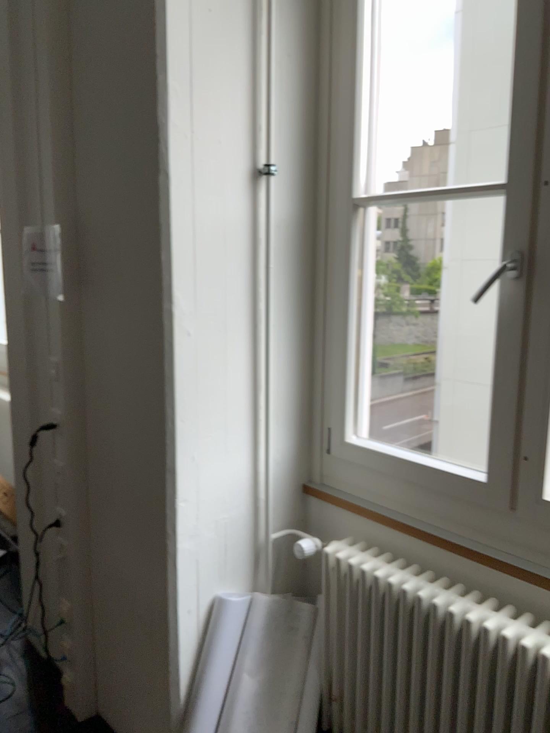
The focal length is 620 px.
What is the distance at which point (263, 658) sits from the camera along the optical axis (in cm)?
184

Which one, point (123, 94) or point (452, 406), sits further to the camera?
point (452, 406)

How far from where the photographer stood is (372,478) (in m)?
1.88

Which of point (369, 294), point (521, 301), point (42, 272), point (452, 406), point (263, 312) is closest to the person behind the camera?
point (521, 301)

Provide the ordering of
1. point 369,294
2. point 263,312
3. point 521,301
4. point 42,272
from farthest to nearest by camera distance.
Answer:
1. point 42,272
2. point 369,294
3. point 263,312
4. point 521,301

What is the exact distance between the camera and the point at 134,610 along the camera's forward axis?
1973 mm

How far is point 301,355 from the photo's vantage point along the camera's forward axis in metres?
1.93

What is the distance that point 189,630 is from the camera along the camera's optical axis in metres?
1.78

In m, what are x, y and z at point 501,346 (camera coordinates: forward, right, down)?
(1.50, 0.55, -0.03)

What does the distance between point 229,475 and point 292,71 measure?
1177mm

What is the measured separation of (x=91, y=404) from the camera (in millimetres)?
2043

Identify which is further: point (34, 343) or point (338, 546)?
point (34, 343)

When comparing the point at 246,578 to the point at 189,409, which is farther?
the point at 246,578

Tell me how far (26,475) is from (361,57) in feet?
6.81

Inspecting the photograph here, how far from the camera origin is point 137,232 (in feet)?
5.82

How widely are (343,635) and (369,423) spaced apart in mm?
689

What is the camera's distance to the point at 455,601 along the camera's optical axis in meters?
1.54

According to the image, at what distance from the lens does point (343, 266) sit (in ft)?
6.31

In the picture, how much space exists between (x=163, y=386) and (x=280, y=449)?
0.46 metres

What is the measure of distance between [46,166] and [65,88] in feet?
1.09

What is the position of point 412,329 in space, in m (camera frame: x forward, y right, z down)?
(2.31, 0.52, -0.11)

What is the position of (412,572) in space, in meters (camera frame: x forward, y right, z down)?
(1.68, 0.38, 0.58)

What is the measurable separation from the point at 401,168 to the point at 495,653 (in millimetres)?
1507
